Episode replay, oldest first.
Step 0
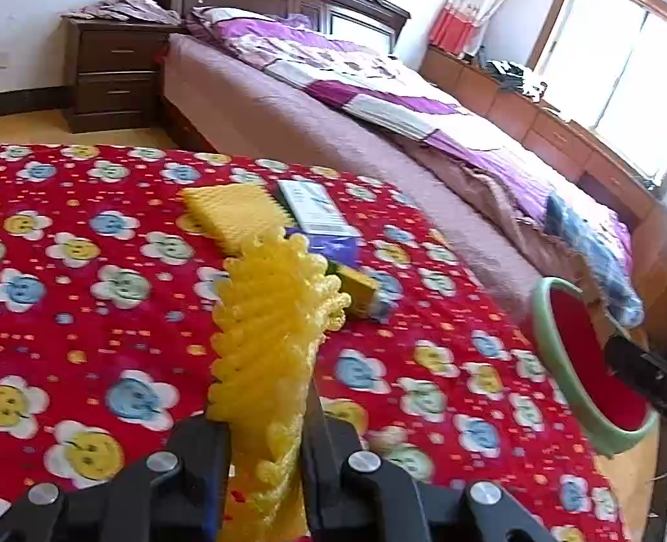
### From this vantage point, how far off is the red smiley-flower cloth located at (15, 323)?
The depth is 0.179 metres.

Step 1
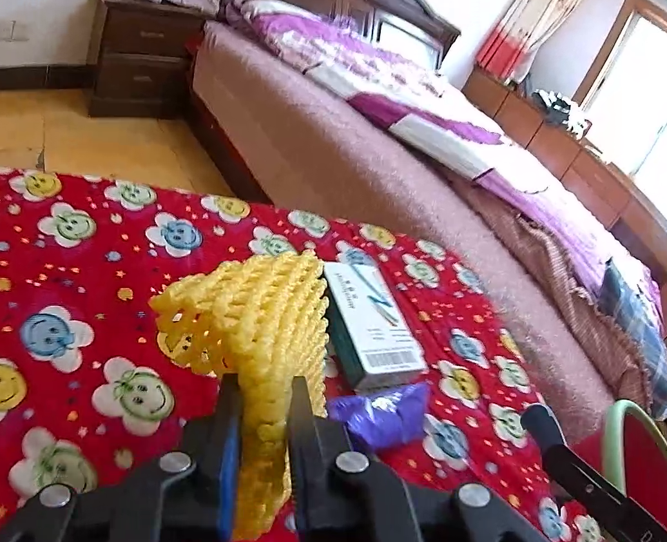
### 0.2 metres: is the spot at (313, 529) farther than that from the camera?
No

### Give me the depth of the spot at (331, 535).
Maybe 0.064 metres.

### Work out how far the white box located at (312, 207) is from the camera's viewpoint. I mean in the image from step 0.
Somewhere near 0.374 metres.

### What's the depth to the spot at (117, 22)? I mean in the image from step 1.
About 1.091 metres from the camera.

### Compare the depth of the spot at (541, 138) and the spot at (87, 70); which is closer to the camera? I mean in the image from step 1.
The spot at (87, 70) is the nearer one.

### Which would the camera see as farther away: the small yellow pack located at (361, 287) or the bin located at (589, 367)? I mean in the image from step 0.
The more distant is the bin.

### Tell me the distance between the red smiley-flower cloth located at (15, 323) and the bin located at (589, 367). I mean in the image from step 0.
Approximately 0.676 metres.

